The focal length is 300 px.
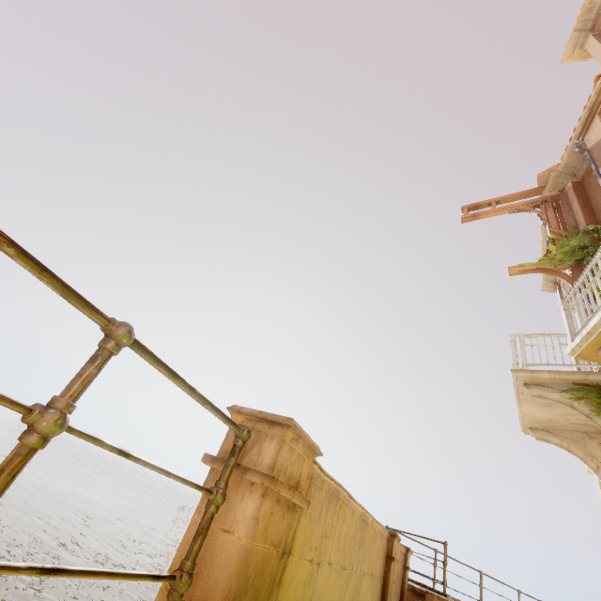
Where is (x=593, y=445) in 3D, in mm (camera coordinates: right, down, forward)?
(7616, 3778, 7824)

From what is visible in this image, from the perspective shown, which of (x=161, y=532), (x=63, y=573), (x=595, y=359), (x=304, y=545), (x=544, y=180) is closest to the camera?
(x=63, y=573)

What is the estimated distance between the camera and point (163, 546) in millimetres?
49281

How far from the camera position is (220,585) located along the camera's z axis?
155 centimetres

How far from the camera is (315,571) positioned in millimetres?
2664

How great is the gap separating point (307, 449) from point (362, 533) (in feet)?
9.10

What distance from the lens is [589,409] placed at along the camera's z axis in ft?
20.8

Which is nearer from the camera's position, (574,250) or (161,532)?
(574,250)

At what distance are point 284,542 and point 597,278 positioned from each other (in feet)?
19.8

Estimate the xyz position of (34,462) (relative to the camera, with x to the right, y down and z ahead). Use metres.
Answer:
(-70.32, 42.79, 79.38)

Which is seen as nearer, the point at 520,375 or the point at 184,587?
the point at 184,587

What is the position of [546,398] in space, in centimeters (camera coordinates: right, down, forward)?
(566, 226, 693)

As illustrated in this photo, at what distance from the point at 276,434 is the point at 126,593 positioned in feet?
124

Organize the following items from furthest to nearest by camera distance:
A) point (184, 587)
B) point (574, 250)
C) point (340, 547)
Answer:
1. point (574, 250)
2. point (340, 547)
3. point (184, 587)

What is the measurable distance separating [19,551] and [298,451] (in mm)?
39137

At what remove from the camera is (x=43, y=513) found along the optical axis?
39.2m

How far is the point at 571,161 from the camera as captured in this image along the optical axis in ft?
32.9

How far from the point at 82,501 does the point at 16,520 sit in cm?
2938

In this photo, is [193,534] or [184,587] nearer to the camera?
[184,587]

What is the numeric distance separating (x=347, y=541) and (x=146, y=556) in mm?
51904

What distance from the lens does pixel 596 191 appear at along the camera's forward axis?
8.96 metres

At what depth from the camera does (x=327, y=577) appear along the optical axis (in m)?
2.90

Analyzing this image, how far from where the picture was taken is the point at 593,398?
636 cm
